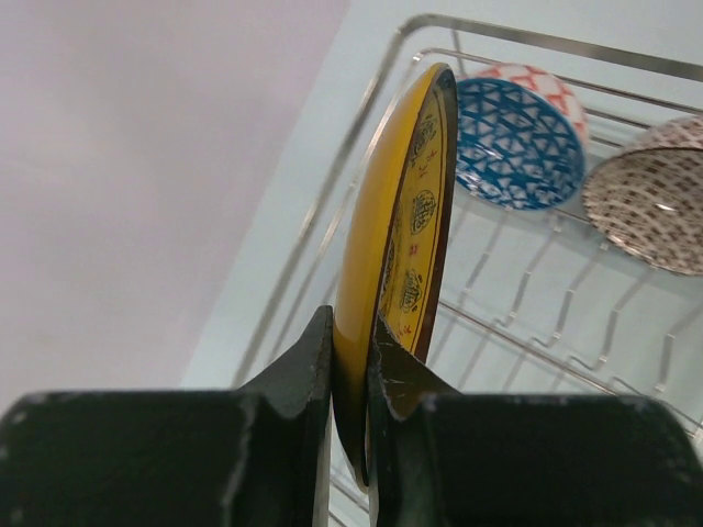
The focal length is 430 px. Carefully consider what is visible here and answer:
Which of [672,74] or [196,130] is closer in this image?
[672,74]

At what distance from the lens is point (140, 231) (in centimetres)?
36.9

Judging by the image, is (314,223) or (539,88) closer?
(539,88)

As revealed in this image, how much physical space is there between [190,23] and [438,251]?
269 millimetres

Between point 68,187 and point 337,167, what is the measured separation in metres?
0.229

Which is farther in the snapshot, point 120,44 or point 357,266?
point 120,44

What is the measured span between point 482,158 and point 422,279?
146mm

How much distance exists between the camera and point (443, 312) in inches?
14.36

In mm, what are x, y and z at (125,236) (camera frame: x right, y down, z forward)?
(-193, -19, 359)

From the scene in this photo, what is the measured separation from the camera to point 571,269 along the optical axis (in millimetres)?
333

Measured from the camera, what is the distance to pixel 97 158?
314 millimetres

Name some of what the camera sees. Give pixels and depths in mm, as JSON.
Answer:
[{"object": "round yellow patterned plate", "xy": [401, 253], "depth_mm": 189}, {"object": "small brown-speckled bowl", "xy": [648, 209], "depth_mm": 255}, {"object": "small blue patterned bowl", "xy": [511, 143], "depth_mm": 276}]

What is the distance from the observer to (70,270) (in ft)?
1.091

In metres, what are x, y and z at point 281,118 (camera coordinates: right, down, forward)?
(-0.077, -0.145, 0.447)

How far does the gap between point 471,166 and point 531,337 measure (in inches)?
5.58

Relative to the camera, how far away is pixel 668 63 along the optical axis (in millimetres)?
226

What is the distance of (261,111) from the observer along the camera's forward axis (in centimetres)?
42.3

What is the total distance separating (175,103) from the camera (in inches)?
13.59
